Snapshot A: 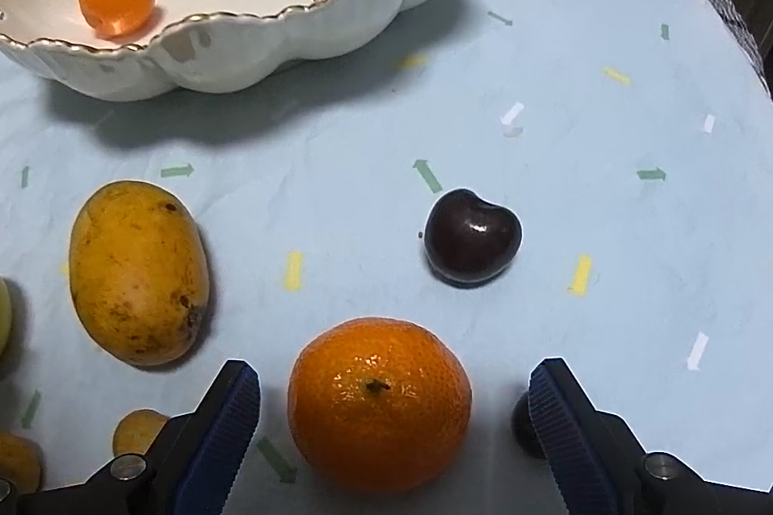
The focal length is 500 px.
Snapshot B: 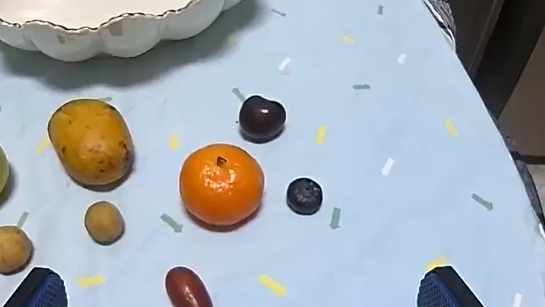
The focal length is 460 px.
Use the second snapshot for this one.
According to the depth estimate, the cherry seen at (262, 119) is 28.5cm from the camera.
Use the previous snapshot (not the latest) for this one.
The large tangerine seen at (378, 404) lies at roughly 10.8cm from the camera.
